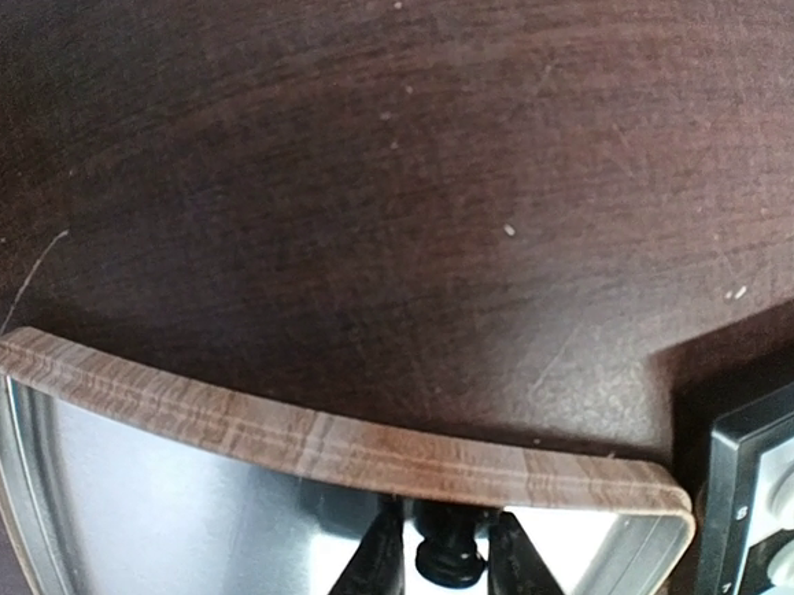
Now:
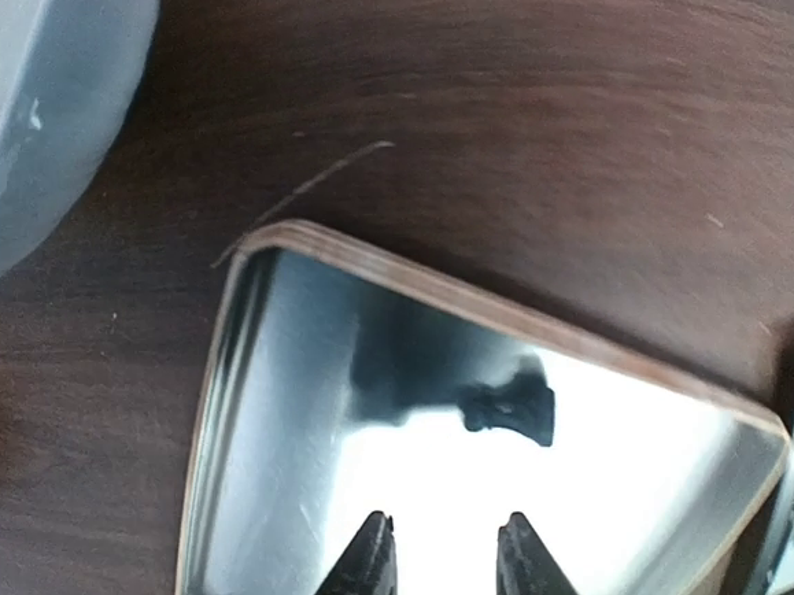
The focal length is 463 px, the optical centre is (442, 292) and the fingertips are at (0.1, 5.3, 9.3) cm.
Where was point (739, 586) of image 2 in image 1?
out of view
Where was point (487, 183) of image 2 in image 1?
[161, 255]
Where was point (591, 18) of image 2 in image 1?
out of view
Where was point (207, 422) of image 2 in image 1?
[31, 547]
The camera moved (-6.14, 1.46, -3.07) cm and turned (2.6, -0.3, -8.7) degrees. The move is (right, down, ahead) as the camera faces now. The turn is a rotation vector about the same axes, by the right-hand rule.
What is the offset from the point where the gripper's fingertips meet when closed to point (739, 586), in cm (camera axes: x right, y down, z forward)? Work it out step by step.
Same point in image 1: out of view, so can't triangulate
Depth ≈ 13.3 cm
Right of the camera ≈ 11.9 cm
Down from the camera ≈ 11.7 cm
From the fingertips = (right, down, depth) - fingertips = (11.9, 11.7, 13.3) - (0.1, 5.3, 9.3) = (11.8, 6.4, 4.0) cm
Between the fingers? no
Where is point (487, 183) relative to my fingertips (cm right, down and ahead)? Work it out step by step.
Same point in image 1: (161, 255)
Lens distortion: too large to triangulate
Depth ≈ 10.7 cm
Right of the camera = (x - centre x) × depth / focal length = (487 - 442) × 10.7 / 463 = 1.0 cm
Down from the camera = (y - centre y) × depth / focal length = (183 - 292) × 10.7 / 463 = -2.5 cm
From the fingertips = (right, down, depth) - fingertips = (1.0, -2.5, 10.7) - (0.1, 5.3, 9.3) = (0.9, -7.8, 1.4) cm
Between the fingers? no
